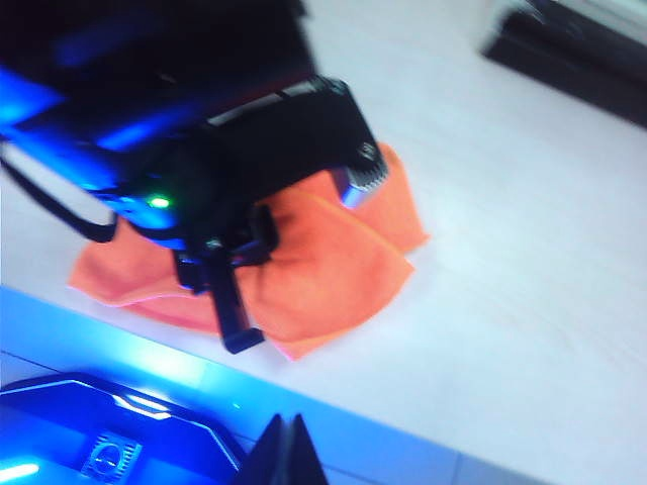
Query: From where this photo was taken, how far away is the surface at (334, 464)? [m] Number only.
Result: 1.020
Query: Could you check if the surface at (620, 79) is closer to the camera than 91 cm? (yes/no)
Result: Yes.
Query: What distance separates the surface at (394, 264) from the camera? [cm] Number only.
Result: 32.4
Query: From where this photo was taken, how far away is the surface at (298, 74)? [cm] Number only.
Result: 13.9
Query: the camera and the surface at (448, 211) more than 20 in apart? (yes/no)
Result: No.
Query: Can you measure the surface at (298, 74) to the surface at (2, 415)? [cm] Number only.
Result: 100.4
